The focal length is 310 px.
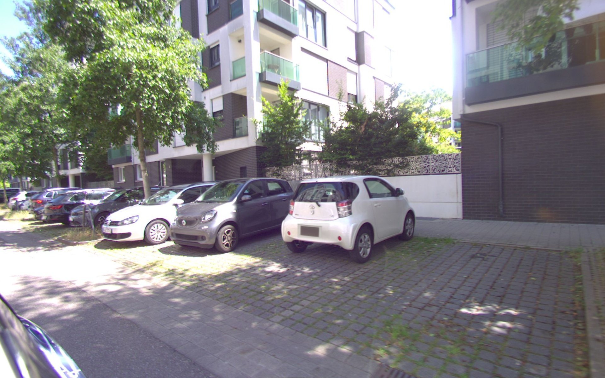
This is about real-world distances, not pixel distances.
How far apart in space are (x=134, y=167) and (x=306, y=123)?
53.3 feet

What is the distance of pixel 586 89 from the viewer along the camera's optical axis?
7.38 meters

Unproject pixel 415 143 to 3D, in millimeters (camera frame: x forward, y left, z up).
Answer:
(10274, -3857, 1409)

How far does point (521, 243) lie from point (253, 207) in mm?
5447

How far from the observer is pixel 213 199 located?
7.15 meters

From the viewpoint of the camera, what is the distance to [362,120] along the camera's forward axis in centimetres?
1135

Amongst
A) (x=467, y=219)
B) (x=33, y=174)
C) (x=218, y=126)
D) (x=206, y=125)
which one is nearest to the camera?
(x=467, y=219)

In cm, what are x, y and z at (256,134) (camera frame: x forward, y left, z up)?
(1503, 198, 250)

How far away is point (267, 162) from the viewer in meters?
14.8

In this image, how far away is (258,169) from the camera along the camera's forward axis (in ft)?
49.6

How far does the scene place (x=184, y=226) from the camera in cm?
674

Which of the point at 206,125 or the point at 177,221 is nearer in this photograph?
the point at 177,221

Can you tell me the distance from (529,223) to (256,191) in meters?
7.04

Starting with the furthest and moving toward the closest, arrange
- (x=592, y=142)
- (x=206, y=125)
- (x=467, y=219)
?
(x=206, y=125) → (x=467, y=219) → (x=592, y=142)

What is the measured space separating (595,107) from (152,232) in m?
11.0

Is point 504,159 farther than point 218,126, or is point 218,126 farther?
point 218,126

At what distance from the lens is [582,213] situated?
7.56m

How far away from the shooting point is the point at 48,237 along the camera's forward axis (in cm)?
1038

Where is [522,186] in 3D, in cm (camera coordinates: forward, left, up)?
(832, -594, 5)

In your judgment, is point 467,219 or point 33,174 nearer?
point 467,219

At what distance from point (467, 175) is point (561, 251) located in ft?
13.4

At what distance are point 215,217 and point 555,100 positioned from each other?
8.62 meters

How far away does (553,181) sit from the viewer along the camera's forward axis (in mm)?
7874
